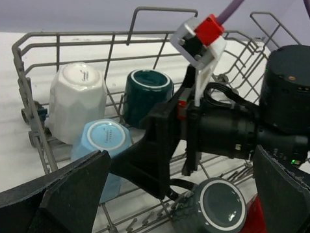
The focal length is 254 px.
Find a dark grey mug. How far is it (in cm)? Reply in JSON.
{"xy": [217, 209], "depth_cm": 34.5}
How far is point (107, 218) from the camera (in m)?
0.38
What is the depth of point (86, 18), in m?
0.61
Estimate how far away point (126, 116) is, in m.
0.46
